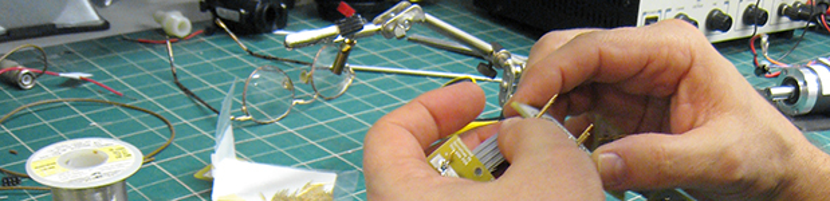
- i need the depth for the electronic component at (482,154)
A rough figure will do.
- around 49 centimeters
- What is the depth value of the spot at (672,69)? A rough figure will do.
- around 53 centimeters
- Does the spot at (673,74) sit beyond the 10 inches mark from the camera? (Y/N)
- Y
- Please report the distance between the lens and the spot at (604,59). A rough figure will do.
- around 53 centimeters
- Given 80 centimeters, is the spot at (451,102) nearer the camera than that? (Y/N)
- Y
